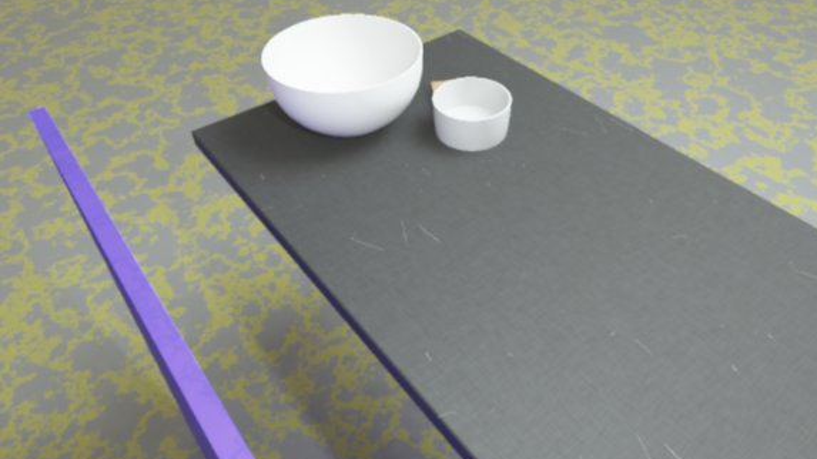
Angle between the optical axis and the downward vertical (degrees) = 45
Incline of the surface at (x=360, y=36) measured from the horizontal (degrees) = 81
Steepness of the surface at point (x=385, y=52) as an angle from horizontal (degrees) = 71
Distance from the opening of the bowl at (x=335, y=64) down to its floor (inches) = 4.8
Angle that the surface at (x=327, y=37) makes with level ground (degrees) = 82
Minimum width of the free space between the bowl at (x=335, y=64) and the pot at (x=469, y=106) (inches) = 1.1
